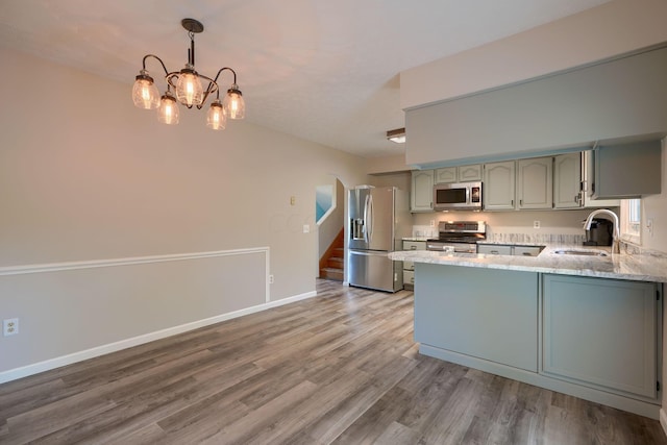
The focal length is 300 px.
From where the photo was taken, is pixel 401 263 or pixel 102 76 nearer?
pixel 102 76

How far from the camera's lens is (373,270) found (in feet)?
18.0

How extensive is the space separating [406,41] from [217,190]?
103 inches

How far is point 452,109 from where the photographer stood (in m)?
2.52

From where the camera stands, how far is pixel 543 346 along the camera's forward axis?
2246 mm

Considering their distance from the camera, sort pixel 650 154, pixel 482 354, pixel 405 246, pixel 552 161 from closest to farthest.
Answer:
pixel 650 154, pixel 482 354, pixel 552 161, pixel 405 246

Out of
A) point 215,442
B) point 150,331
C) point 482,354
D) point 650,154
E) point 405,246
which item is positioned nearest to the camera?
point 215,442

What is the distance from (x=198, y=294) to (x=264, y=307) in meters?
0.98

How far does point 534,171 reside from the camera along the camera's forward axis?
14.7 feet

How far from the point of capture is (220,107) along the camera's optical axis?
2.23m

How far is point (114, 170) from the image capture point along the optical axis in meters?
2.87

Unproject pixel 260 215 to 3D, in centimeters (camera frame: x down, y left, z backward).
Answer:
(-10, 102, -420)

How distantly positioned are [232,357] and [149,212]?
1.70 meters

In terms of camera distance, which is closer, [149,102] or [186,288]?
[149,102]

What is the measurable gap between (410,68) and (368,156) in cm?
353

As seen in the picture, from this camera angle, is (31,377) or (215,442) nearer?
(215,442)

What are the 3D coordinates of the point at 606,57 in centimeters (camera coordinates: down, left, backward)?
(-104, -173, -192)

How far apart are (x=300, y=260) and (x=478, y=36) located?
3.58m

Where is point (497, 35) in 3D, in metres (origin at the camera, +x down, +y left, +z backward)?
(-1.34, -1.18, -2.18)

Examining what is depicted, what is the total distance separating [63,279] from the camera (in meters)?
2.61

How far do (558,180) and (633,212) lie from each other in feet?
4.14

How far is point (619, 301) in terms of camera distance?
1.99m

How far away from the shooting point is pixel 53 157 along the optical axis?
2.55 m
